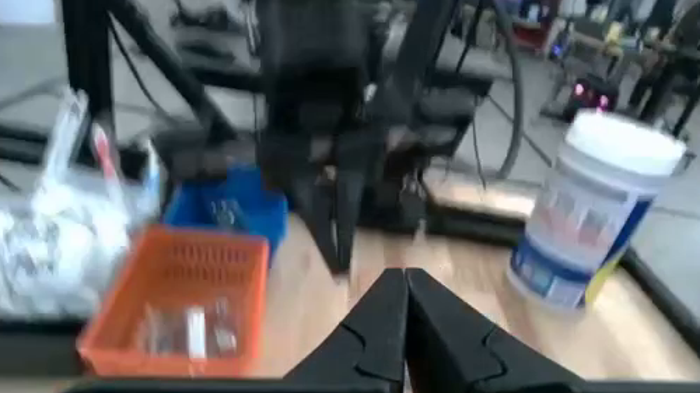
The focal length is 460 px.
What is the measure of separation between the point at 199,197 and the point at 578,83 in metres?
5.06

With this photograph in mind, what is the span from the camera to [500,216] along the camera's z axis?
666 millimetres

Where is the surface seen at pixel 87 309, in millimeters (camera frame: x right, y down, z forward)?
(-207, 90, 360)

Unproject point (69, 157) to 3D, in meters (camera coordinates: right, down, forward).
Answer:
(-0.305, -0.042, 0.500)

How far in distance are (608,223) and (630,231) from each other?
0.110 ft

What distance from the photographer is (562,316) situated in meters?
0.51

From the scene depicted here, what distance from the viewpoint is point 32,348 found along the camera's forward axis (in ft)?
1.13

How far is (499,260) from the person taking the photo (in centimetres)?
59.0

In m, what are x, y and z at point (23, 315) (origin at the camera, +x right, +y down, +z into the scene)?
(-0.256, 0.093, 0.358)

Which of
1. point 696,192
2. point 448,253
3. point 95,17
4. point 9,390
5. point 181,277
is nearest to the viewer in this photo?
point 9,390

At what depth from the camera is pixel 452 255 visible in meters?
0.58

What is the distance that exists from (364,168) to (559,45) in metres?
5.44

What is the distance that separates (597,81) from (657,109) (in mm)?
633

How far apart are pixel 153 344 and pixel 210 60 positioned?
67.9 cm

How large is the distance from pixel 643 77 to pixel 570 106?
2.378ft

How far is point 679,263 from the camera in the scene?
2.54 metres

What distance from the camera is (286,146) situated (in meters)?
0.25

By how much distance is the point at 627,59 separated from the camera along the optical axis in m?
4.64

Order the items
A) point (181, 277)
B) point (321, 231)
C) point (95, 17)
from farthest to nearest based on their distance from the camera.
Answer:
1. point (95, 17)
2. point (181, 277)
3. point (321, 231)

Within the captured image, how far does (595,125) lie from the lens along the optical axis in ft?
1.51

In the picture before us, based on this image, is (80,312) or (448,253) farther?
(448,253)

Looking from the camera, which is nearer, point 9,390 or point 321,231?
point 321,231
